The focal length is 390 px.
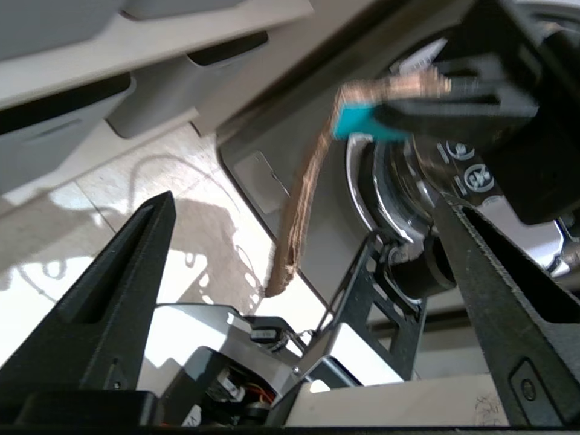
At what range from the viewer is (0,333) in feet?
2.04

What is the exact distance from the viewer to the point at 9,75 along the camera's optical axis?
33.5 cm

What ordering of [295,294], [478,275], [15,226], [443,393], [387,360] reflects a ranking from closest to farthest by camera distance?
[478,275] < [443,393] < [387,360] < [15,226] < [295,294]

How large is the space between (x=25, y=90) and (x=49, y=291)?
477 mm

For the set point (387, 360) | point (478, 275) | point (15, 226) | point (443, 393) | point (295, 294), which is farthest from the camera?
point (295, 294)

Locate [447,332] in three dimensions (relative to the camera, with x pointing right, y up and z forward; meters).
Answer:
(0.399, -0.293, 1.009)

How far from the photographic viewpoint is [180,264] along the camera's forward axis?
0.91 meters

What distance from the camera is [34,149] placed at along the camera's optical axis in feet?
1.70

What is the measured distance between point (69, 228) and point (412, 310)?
2.152 ft

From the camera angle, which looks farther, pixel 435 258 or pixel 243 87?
pixel 243 87

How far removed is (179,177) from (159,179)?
2.29 inches

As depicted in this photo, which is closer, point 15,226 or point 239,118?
point 15,226

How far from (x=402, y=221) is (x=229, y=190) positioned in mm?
473

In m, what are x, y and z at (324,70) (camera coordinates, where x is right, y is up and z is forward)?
(0.071, 0.308, 0.830)

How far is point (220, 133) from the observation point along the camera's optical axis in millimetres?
1090

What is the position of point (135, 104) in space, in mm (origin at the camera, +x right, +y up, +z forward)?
(-299, 219, 746)

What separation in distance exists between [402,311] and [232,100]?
2.093 feet

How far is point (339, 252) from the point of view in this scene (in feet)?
3.50

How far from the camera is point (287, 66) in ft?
2.82

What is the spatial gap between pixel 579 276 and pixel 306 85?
0.68 metres

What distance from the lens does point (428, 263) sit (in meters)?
0.54

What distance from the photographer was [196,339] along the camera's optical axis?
58.5cm
